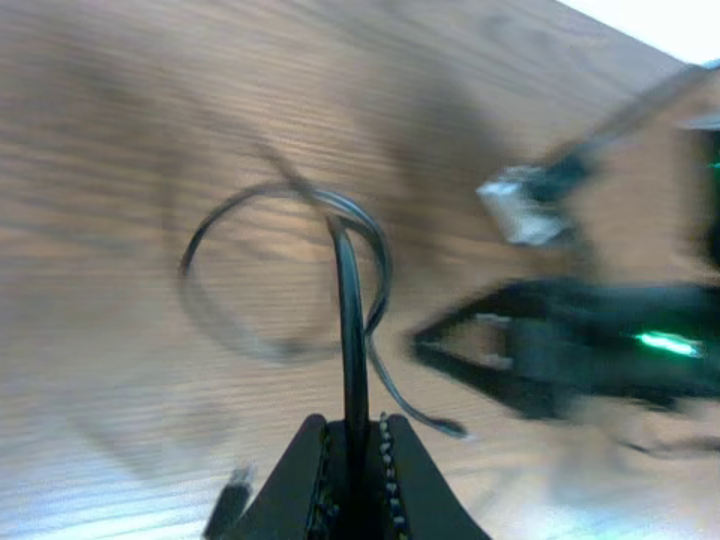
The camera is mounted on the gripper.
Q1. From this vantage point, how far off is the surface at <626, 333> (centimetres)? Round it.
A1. 22cm

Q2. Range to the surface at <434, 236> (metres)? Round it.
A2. 0.42m

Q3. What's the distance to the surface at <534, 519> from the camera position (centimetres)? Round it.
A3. 42cm

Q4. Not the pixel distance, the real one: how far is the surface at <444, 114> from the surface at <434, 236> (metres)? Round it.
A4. 0.13m

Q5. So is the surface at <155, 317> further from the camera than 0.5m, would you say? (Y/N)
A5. N

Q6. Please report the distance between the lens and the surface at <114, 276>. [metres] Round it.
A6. 0.28m

